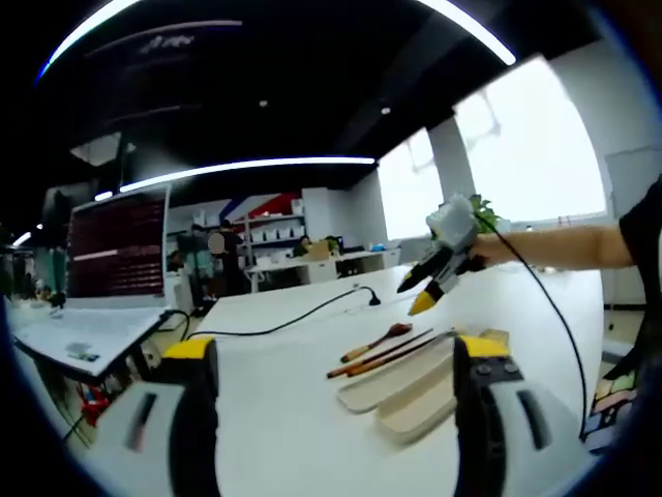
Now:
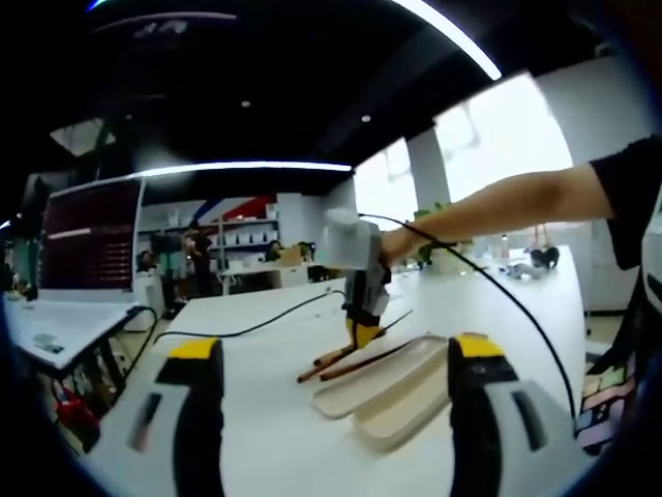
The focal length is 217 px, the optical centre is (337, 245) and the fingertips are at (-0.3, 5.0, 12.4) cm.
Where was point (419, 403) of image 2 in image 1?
[440, 398]
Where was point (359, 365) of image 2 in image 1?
[384, 361]
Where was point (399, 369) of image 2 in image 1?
[423, 365]
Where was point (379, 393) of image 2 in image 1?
[402, 389]
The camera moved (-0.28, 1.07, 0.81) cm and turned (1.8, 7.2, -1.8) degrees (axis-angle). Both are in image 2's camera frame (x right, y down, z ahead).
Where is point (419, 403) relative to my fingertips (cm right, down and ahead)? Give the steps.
Same point in image 1: (440, 398)
Lens distortion: too large to triangulate
Depth: about 17.7 cm
Right of the camera: about 8.9 cm
Down from the camera: about 17.1 cm
From the fingertips = (right, down, depth) - fingertips = (8.9, 17.1, 17.7) - (-0.3, 5.0, 12.4) = (9.2, 12.1, 5.3) cm
Between the fingers? no
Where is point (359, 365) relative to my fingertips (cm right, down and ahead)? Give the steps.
Same point in image 1: (384, 361)
Lens distortion: too large to triangulate
Depth: about 28.5 cm
Right of the camera: about 3.2 cm
Down from the camera: about 17.7 cm
From the fingertips = (right, down, depth) - fingertips = (3.2, 17.7, 28.5) - (-0.3, 5.0, 12.4) = (3.5, 12.7, 16.1) cm
Between the fingers? no
